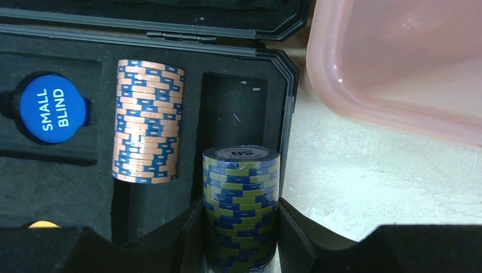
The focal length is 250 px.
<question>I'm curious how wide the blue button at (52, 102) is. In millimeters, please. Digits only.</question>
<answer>46</answer>
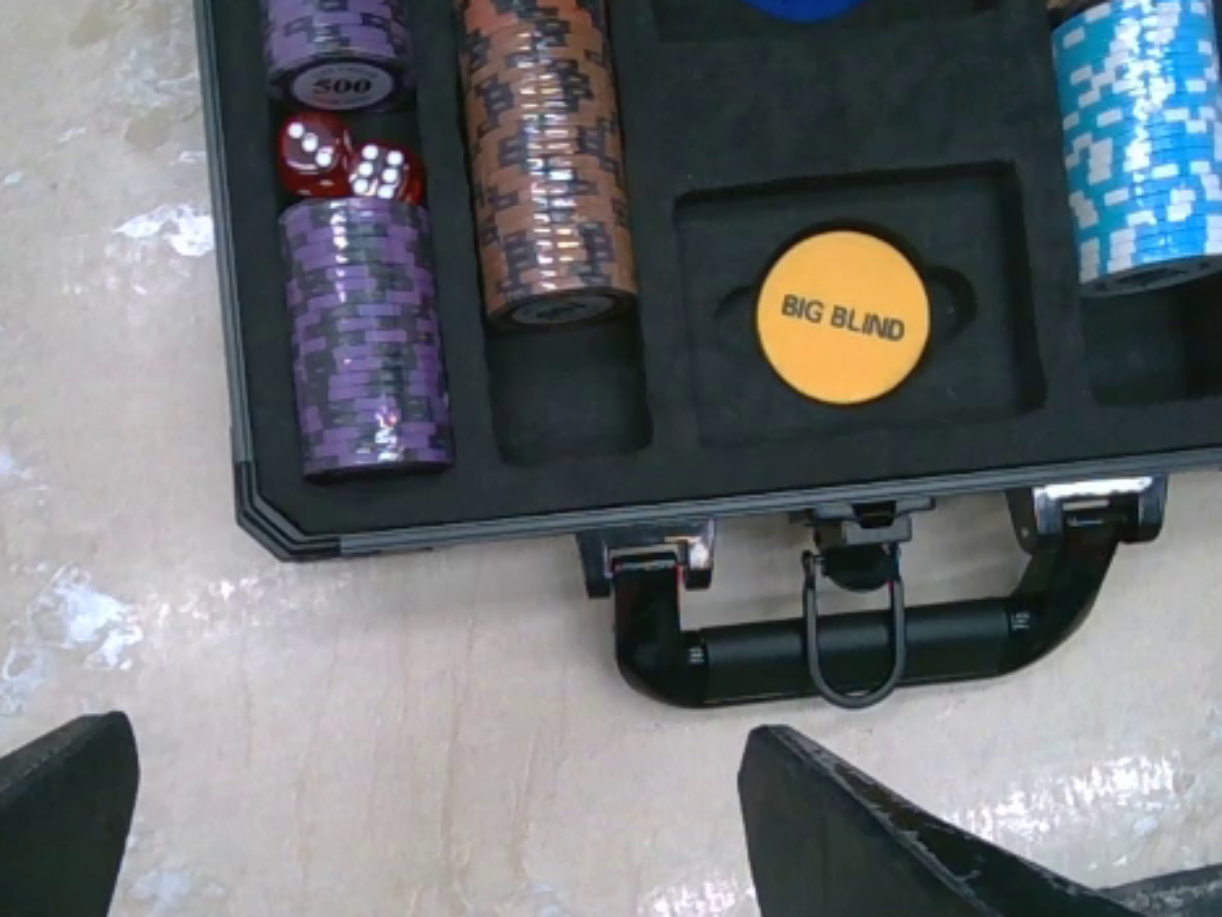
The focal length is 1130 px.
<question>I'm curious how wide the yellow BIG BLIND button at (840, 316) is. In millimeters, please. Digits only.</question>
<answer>48</answer>
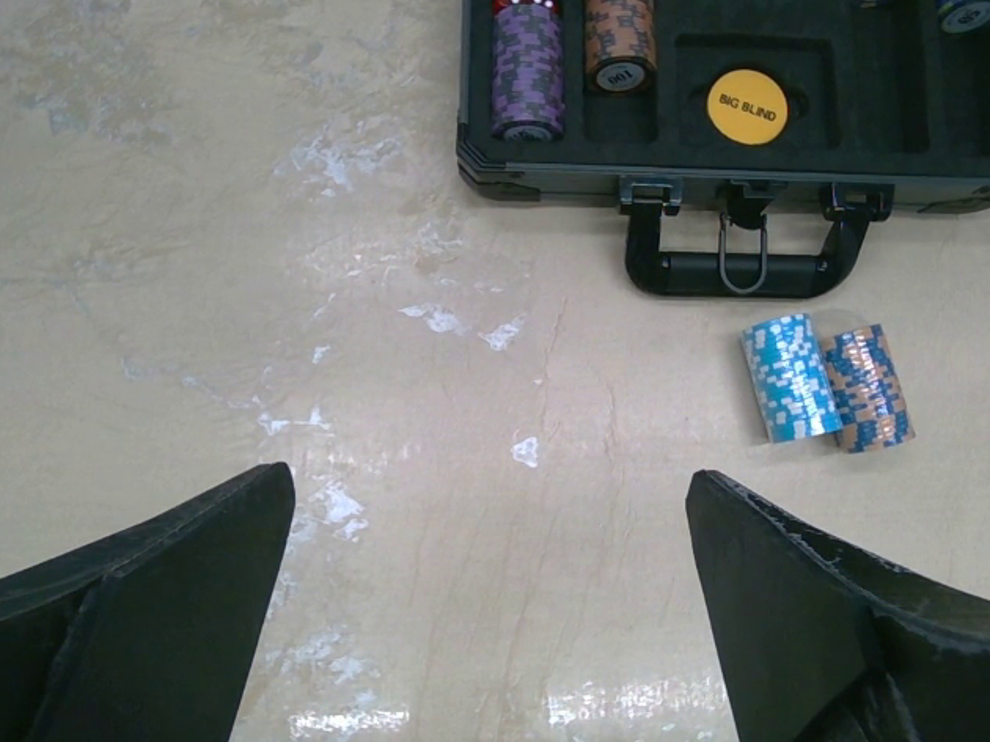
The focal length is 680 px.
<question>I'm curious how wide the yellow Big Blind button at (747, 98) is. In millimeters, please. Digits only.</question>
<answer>48</answer>
